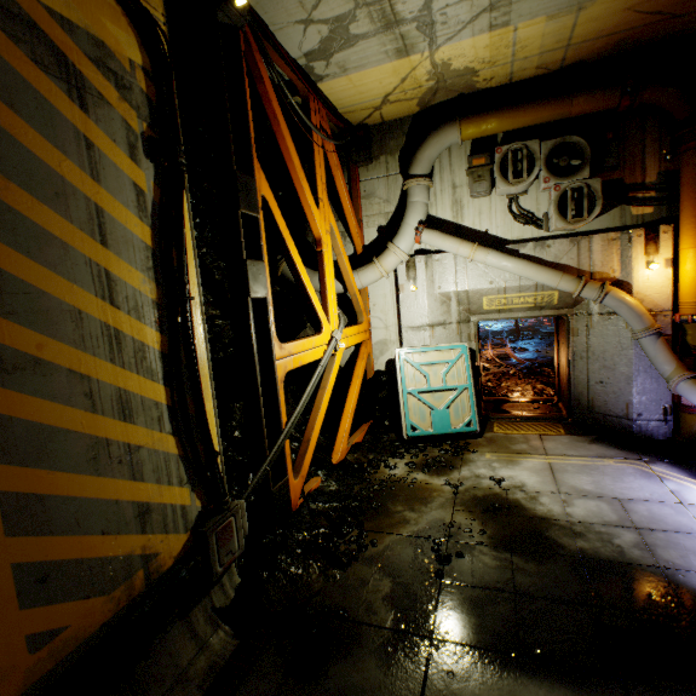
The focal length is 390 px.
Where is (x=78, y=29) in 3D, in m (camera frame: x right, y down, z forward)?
(-2.01, -2.38, 2.90)

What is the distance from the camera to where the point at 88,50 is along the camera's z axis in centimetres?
297

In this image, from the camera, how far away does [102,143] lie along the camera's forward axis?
305cm

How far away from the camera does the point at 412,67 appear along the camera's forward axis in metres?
6.79

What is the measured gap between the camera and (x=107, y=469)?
298 cm

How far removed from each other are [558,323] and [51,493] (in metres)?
10.3

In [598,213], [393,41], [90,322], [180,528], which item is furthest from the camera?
[598,213]

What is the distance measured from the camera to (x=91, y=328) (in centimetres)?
291

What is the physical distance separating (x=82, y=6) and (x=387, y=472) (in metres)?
6.98

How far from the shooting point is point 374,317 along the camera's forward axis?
958cm

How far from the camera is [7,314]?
241 centimetres

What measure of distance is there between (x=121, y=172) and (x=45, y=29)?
3.09ft

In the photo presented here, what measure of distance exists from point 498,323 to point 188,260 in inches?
1244

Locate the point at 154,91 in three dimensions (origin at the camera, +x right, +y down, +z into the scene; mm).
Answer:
(-1768, -2350, 3546)

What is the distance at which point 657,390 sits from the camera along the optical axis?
24.2 feet

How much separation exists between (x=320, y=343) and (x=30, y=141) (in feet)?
15.3

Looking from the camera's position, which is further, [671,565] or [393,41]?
[393,41]

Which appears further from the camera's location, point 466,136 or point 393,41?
point 466,136

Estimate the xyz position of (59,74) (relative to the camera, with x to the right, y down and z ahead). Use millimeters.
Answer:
(-2046, -1947, 2761)

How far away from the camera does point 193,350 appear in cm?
373

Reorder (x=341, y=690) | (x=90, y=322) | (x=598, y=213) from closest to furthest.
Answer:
(x=90, y=322), (x=341, y=690), (x=598, y=213)

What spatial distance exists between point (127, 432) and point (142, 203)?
195 cm

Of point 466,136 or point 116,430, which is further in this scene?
point 466,136
